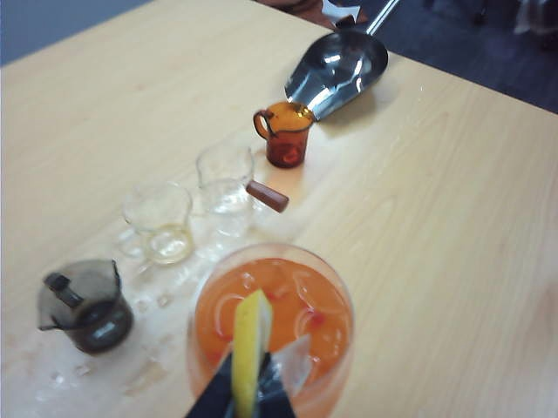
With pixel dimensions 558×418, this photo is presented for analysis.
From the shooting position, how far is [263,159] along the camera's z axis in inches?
19.66

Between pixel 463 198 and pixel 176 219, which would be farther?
pixel 463 198

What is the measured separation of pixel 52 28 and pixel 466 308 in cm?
70.2

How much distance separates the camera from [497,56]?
2251 millimetres

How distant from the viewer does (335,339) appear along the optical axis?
0.544 feet

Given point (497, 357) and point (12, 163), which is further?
point (12, 163)

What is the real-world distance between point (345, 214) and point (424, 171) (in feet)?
0.432

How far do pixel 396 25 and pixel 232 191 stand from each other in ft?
7.777

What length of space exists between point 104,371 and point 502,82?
7.594ft

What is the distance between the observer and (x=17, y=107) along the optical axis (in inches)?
20.96

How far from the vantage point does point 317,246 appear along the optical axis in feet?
1.376

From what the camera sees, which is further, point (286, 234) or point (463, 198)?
point (463, 198)

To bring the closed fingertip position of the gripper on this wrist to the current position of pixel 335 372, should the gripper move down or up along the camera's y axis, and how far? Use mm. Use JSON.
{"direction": "down", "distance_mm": 24}

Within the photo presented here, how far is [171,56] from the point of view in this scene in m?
0.640

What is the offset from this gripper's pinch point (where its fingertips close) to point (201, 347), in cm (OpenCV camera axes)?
(-2.4, 1.5, 6.0)

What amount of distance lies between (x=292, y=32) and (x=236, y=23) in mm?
105

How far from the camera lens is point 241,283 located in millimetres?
178

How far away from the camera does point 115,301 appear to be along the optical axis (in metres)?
0.303

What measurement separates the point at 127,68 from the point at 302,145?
0.327 meters

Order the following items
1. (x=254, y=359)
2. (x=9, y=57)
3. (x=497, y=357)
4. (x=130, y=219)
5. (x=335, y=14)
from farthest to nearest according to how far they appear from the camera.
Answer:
(x=335, y=14) → (x=9, y=57) → (x=130, y=219) → (x=497, y=357) → (x=254, y=359)

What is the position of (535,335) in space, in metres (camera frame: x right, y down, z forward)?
(0.232, 0.117, 0.370)

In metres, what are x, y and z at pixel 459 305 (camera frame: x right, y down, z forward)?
(0.168, 0.092, 0.386)

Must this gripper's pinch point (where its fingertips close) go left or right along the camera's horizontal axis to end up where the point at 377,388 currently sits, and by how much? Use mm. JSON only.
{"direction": "right", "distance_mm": 85}

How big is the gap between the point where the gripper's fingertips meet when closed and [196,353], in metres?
0.071

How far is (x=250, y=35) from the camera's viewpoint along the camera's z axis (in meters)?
0.702

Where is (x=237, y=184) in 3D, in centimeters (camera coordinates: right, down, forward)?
(-5.8, -3.1, 46.7)

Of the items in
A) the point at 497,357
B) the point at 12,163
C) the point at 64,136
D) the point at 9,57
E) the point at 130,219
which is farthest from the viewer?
the point at 9,57
